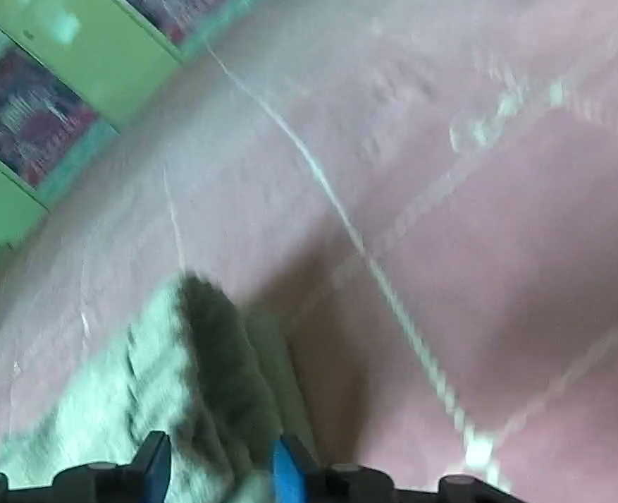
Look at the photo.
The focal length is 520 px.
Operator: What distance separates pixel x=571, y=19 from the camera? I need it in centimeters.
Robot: 29.3 cm, roughly.
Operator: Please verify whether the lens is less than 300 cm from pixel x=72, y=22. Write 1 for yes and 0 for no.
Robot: 1
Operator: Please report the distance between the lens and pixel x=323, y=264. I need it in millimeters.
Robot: Pixel x=323, y=264 sits about 306 mm away.
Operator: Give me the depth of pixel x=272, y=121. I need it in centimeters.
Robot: Roughly 52.7 cm from the viewpoint.
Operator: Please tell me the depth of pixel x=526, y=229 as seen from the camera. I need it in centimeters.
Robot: About 22.0 cm.
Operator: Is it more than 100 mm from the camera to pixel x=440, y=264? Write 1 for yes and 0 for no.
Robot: 1
